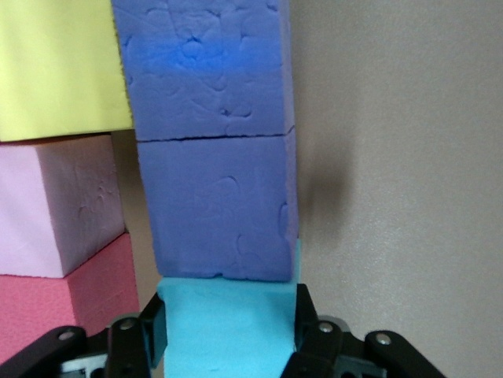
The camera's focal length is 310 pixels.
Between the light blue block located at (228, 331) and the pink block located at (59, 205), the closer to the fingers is the light blue block.
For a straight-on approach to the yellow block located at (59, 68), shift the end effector 6.4cm to the left and 11.3cm up.
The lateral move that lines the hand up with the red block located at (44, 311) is 9.1cm to the left.
